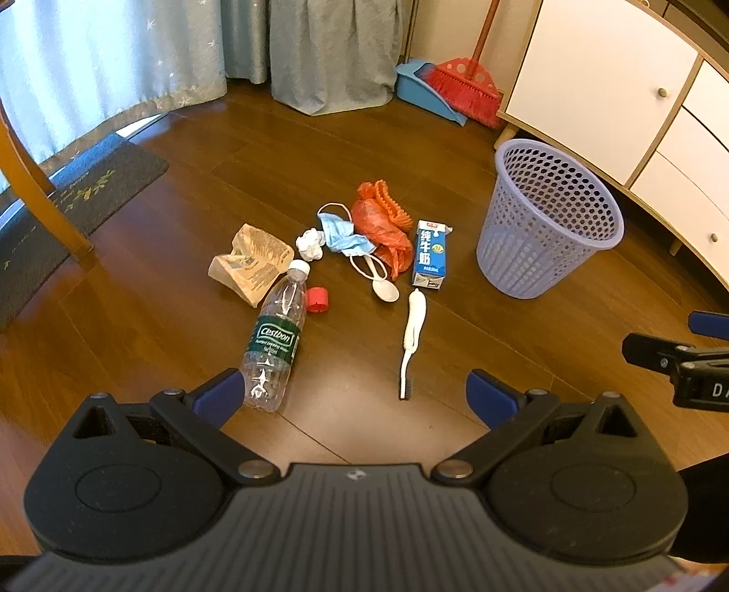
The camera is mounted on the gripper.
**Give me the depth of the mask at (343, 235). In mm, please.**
560 mm

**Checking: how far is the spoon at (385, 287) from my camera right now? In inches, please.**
21.2 in

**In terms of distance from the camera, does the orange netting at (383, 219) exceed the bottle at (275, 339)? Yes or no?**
yes

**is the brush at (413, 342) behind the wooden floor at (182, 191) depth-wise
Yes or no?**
no

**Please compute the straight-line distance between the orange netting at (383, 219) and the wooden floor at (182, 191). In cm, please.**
44.9 cm

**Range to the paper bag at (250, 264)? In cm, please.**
48.9 cm

